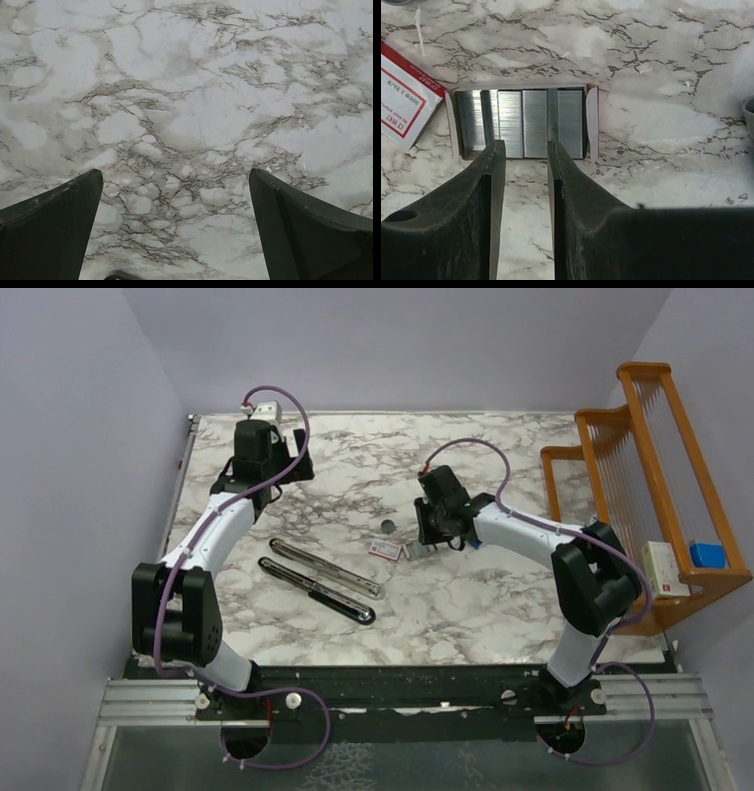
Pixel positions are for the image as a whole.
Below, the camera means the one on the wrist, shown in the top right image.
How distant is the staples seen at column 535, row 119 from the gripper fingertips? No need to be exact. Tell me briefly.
Distance is 0.04 m.
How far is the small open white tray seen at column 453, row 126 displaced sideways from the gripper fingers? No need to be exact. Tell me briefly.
Looks like 0.04 m left.
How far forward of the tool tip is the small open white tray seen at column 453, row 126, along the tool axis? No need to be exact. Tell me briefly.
Close to 0.03 m.
